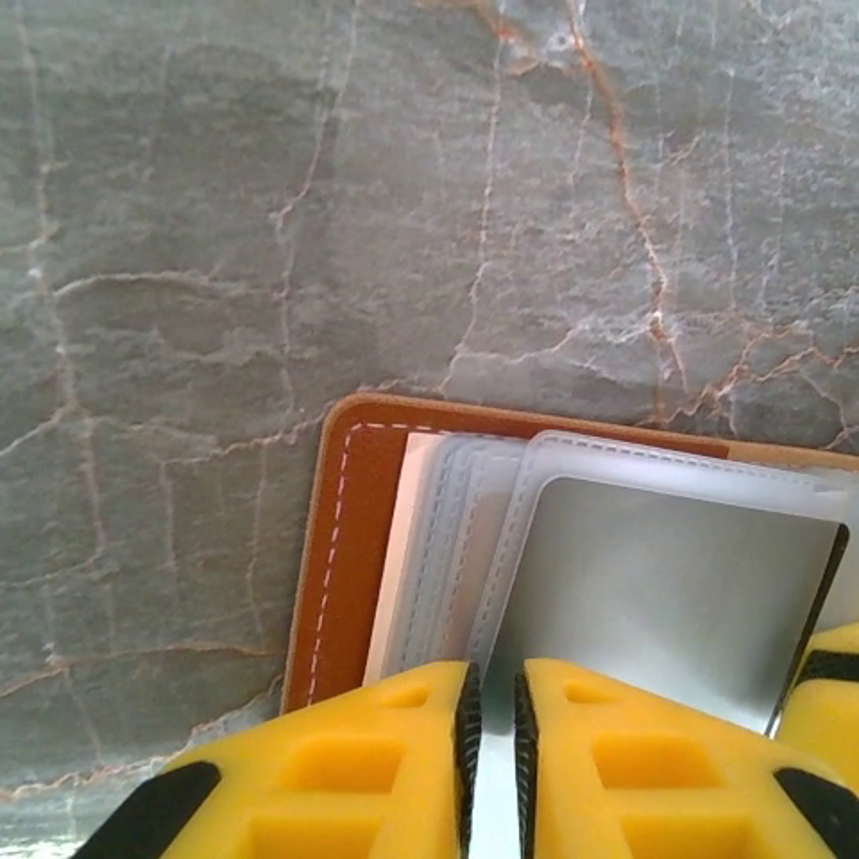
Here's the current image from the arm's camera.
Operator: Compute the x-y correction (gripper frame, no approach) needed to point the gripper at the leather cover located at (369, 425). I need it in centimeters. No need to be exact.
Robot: left: 2; up: 4
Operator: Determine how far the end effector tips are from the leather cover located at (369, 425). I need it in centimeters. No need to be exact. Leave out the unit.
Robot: 4
